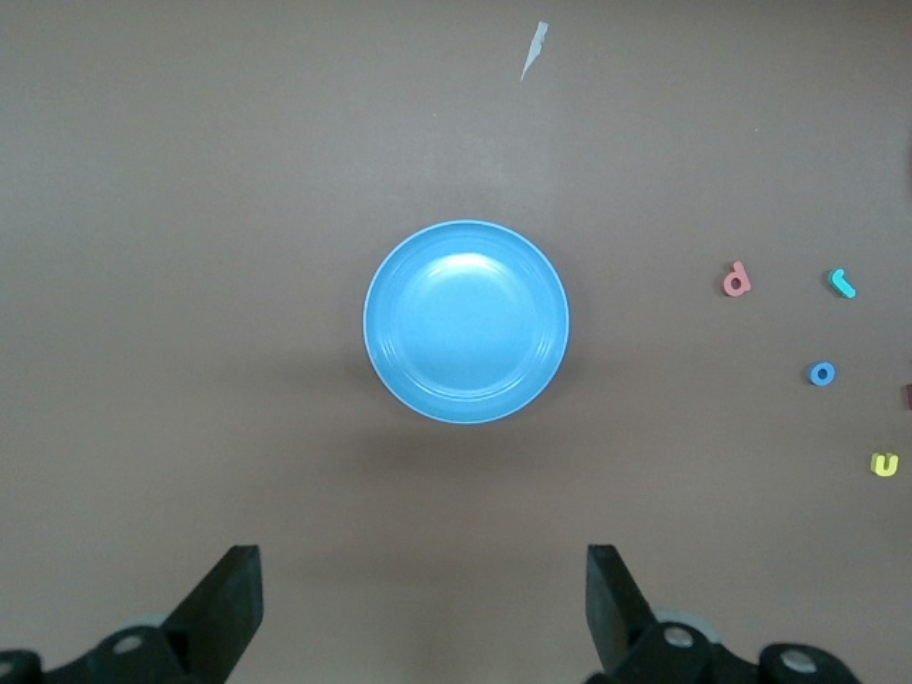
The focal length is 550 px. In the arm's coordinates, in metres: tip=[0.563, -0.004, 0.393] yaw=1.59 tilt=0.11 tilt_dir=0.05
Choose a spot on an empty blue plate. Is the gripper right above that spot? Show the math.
Empty blue plate: pixel (466, 324)
Going straight down, the gripper lands at: (448, 330)
Error right in the picture ≈ 0.019 m
Error up in the picture ≈ 0.007 m
Picture right, in the arm's axes = (cos(yaw), sin(yaw)) = (cos(1.59), sin(1.59)) = (-0.019, 1.000)
Picture up, in the arm's axes = (-sin(yaw), cos(yaw)) = (-1.000, -0.019)
Move = error right * picture right + error up * picture up = 0.019 * (-0.019, 1.000) + 0.007 * (-1.000, -0.019) = (-0.007, 0.019) m
New position = tip + move = (0.563, -0.004) + (-0.007, 0.019) = (0.556, 0.015) m
Length of the move = sqrt((-0.007)^2 + 0.019^2) = 0.02025 m
Lined up (within 0.02 m)? 0.02025 >= 0.02, so no
